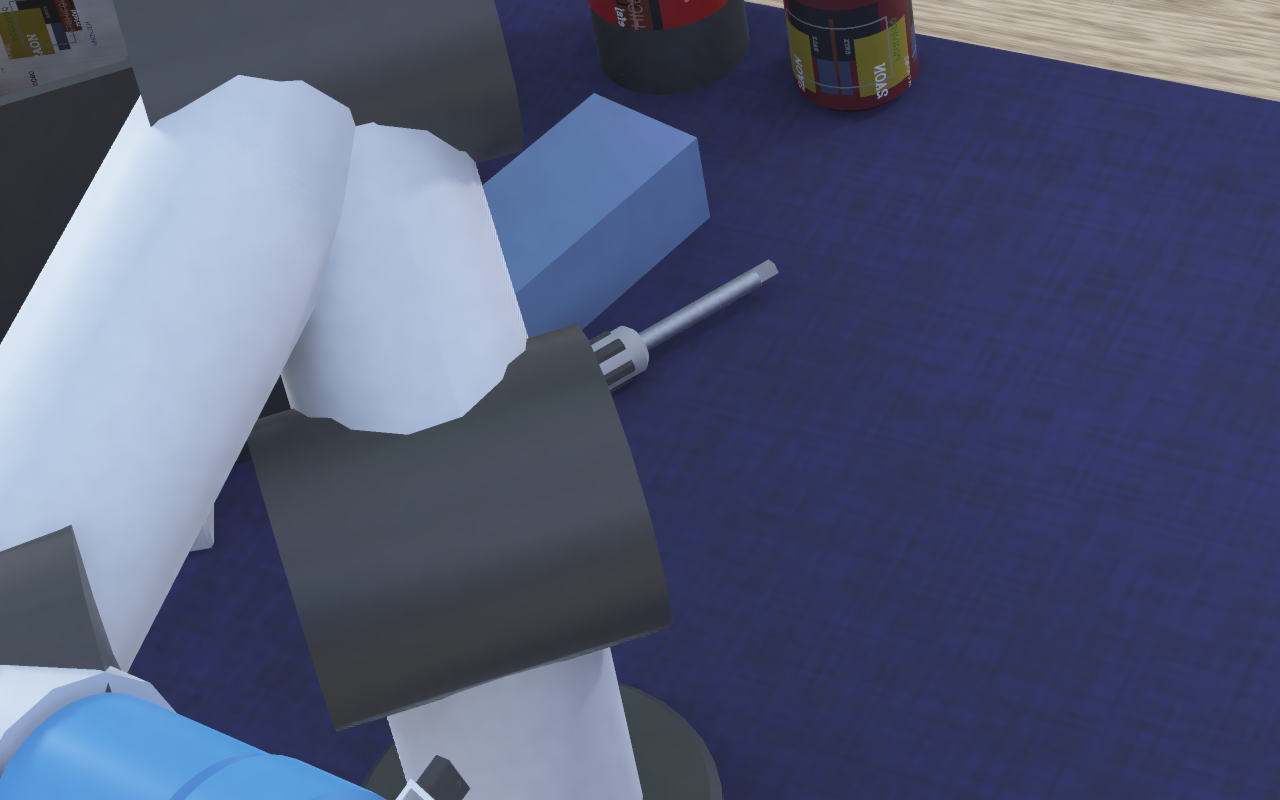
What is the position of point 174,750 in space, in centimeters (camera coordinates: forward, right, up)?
(86.3, -12.9, -9.7)

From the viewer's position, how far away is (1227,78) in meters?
2.438

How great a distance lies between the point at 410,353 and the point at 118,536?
125mm

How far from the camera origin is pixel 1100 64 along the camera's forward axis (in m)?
2.473

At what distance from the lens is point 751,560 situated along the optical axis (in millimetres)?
1298

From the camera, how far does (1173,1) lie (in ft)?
8.259

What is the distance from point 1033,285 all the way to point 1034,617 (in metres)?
0.199

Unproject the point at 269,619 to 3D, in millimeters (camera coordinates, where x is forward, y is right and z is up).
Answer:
(1313, -156, -92)

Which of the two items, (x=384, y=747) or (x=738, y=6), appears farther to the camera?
(x=738, y=6)

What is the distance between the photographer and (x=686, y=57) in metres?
1.516

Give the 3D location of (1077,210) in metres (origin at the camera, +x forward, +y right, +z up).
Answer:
(1.427, 0.200, 0.087)

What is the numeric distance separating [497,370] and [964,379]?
372 millimetres

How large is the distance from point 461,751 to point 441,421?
0.425ft

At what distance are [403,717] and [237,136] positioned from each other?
219 millimetres

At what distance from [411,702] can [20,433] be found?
16.9 cm

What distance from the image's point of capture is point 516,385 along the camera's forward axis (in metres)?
1.034

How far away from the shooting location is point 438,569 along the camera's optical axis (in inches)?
39.86

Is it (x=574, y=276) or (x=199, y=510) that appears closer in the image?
(x=199, y=510)

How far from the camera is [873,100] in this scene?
1490 mm

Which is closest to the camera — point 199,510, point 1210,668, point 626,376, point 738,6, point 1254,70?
point 199,510

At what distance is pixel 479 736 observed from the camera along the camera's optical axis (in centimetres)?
107.8

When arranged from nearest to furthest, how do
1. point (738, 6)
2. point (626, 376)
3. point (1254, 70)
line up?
point (626, 376) < point (738, 6) < point (1254, 70)
